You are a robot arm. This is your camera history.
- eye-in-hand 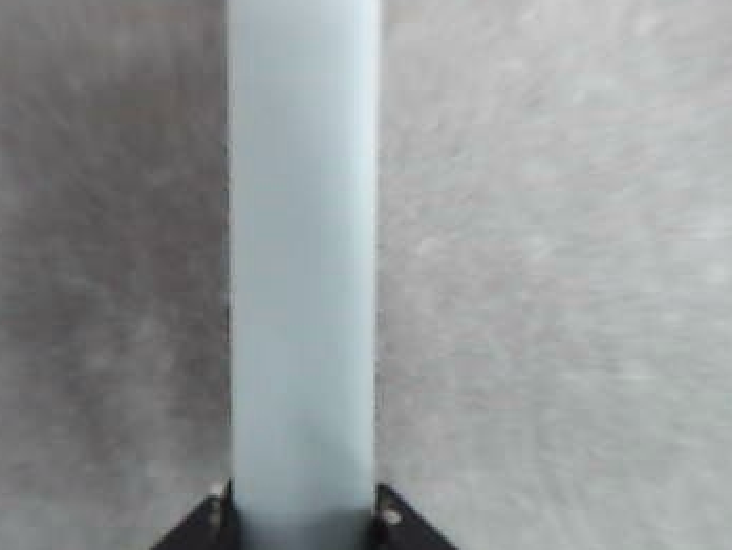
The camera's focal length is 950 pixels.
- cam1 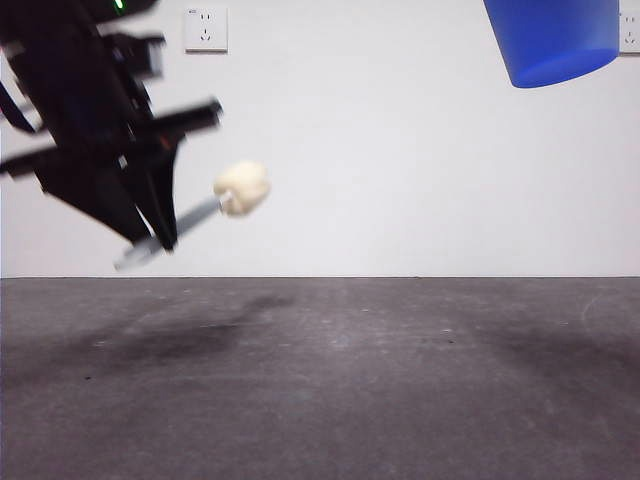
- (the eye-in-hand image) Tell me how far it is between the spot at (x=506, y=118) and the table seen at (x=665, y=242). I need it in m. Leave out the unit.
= 0.055
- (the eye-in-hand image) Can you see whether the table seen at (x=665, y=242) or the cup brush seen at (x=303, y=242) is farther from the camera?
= table
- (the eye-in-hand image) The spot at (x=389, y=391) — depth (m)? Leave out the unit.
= 0.237
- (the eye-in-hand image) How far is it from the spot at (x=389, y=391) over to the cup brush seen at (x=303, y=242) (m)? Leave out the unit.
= 0.128
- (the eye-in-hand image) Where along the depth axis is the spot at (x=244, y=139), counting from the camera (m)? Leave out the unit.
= 0.114
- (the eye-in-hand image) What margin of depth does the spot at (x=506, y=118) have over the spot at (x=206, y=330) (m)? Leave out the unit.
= 0.038
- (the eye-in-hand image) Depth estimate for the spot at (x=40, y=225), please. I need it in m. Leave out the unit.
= 0.227
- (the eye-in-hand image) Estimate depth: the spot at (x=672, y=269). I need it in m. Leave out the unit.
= 0.266
